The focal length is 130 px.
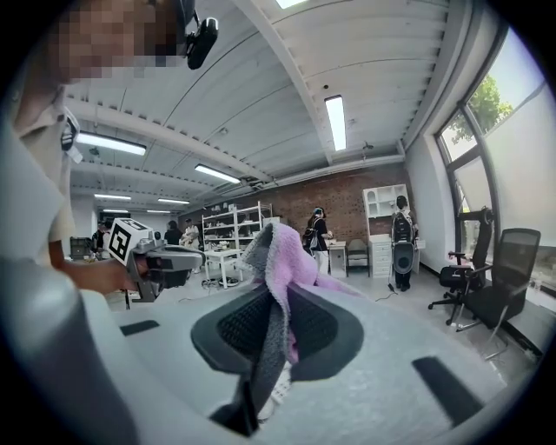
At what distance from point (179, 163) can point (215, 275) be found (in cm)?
312.1

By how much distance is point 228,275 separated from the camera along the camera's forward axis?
3.474 meters

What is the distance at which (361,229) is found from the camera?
2990 millimetres

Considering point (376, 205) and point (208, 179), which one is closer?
point (376, 205)

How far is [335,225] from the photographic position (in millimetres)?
3319

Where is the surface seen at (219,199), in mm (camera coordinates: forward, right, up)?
(5334, -2600, 851)

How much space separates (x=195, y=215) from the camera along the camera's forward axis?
19.246ft

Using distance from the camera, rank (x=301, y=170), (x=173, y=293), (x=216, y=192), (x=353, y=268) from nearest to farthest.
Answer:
(x=173, y=293)
(x=353, y=268)
(x=301, y=170)
(x=216, y=192)

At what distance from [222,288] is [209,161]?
296.1 centimetres

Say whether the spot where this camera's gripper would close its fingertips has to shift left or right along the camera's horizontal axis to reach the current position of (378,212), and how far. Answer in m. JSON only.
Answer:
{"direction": "right", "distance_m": 2.248}

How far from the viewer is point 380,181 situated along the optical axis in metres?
2.757

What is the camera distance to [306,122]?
1.929 meters

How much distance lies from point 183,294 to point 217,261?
1.086m

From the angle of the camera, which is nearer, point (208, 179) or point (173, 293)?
point (173, 293)

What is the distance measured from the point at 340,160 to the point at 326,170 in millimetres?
690

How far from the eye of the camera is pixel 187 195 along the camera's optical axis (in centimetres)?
498.6

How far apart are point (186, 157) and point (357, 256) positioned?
4.469 m

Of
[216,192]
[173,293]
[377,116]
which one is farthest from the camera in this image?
[216,192]

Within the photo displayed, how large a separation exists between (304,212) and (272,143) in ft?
6.762

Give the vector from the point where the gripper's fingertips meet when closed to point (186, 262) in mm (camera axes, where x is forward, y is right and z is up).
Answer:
(99, -164, -26)

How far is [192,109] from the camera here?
4.279 ft

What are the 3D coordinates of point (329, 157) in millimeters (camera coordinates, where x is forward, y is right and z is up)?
(2817, 1174, 1446)

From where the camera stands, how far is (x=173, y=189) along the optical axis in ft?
13.046

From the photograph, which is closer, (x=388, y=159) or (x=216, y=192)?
(x=388, y=159)

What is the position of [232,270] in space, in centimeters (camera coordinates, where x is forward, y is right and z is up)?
(384.9, -149.1, -162.5)

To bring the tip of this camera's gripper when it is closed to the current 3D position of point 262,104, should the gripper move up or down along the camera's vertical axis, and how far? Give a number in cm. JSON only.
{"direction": "up", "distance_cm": 166.4}

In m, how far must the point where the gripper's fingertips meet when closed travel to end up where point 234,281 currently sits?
3.252
